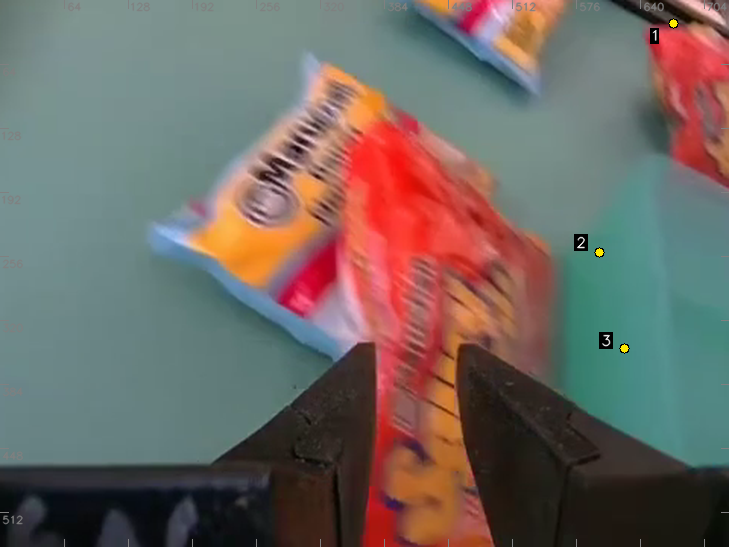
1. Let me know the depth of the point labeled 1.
about 50.3 cm
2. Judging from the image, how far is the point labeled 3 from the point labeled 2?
about 7.3 cm
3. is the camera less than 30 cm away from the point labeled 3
yes
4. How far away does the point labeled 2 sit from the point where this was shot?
about 24.6 cm
